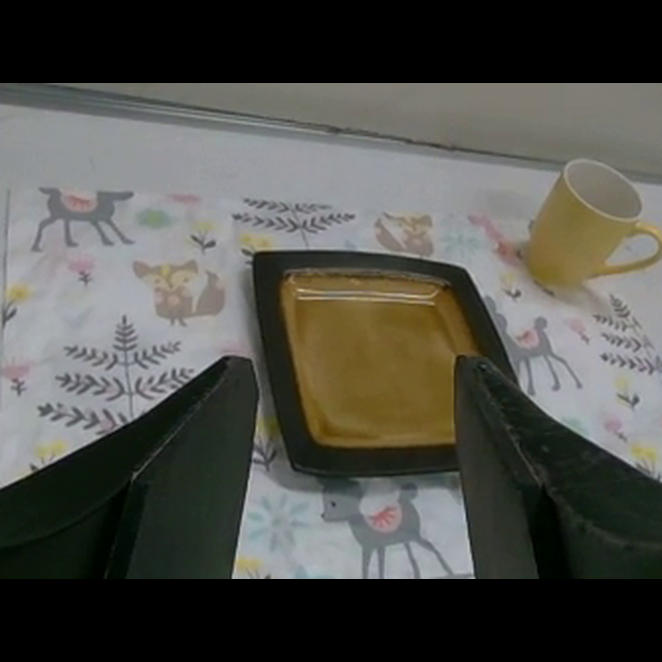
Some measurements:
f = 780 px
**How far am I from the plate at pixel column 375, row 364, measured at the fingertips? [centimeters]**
44.4

